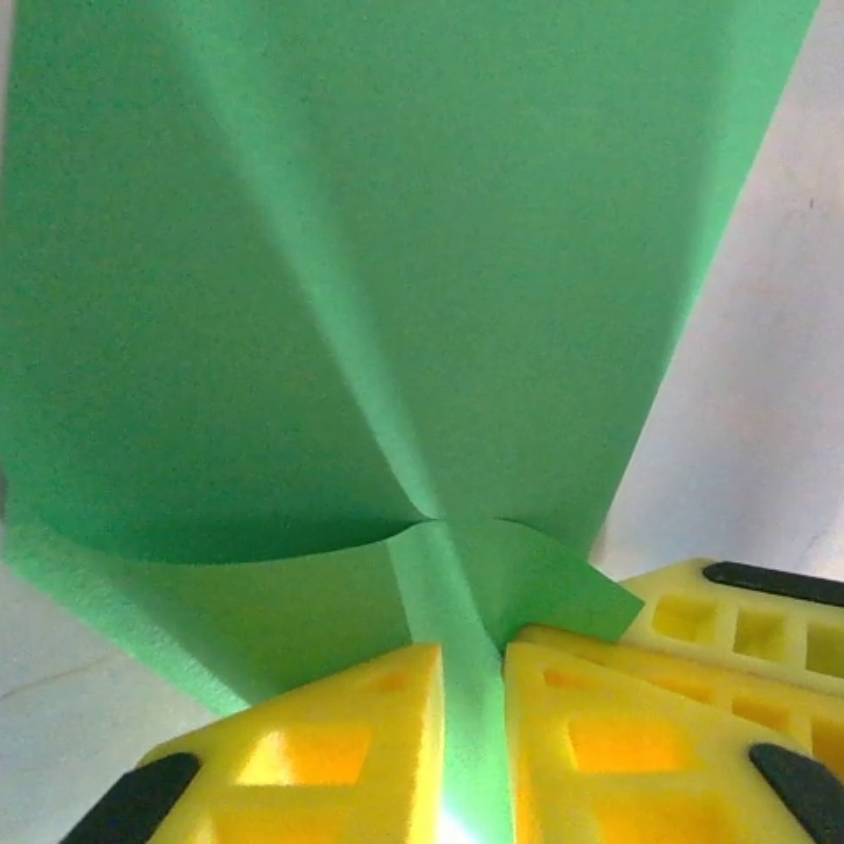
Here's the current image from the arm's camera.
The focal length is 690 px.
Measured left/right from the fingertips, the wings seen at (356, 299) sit 1.4 cm to the left.
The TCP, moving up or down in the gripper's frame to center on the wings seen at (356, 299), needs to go 5.0 cm up.
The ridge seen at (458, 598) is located 1.6 cm from the end effector's fingertips.
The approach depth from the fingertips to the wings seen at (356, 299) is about 1.0 cm.
